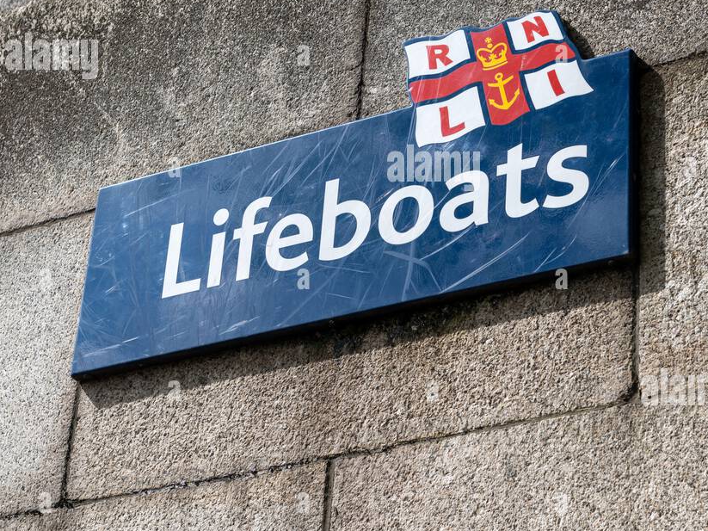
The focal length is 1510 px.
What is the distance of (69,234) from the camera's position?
519cm

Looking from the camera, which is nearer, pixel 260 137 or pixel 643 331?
pixel 643 331

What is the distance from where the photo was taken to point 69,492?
4.70m

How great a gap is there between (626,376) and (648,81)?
90cm

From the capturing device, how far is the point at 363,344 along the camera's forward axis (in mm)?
4360

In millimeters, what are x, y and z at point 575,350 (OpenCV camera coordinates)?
(586, 226, 3990)

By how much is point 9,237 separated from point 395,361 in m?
1.75

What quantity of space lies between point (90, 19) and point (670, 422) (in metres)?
2.86

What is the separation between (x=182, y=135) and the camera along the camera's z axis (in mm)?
5099

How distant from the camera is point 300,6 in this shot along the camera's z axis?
16.6 ft

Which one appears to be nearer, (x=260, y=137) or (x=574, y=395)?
(x=574, y=395)

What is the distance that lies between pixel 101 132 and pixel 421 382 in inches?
68.4

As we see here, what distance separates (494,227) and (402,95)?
2.25ft

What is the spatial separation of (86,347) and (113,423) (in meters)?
0.27

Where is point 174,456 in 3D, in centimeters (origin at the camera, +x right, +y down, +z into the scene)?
(-53, 57, 454)

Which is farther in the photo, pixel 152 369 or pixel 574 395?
pixel 152 369

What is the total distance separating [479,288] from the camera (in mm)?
4165

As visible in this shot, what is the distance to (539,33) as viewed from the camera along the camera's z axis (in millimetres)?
4404

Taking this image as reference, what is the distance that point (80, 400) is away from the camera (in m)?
4.83

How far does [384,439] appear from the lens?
4187mm

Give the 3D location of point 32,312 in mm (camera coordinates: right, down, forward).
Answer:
(-1074, 157, 5120)
